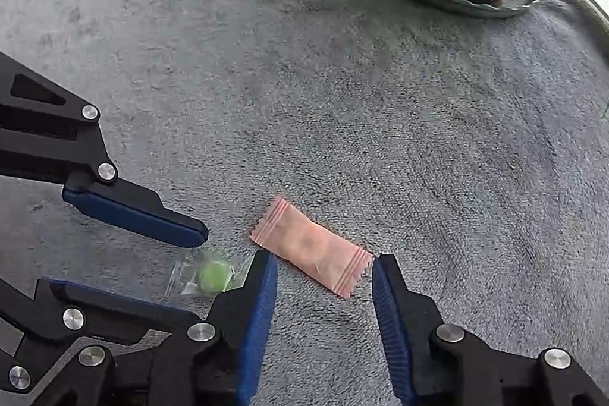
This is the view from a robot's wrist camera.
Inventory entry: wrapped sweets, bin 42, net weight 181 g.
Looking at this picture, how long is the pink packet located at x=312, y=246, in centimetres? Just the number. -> 4.9
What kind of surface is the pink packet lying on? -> A grey, fuzzy cloth
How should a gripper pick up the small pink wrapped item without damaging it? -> Close the fingers gently around its middle so the wrapper doesn't tear and the contents aren't crushed.
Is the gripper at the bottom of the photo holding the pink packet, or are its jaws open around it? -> Not holding it; jaws open
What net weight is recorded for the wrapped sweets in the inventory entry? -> The recorded net weight is 181 g.
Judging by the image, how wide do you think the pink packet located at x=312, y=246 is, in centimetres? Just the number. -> 2.1
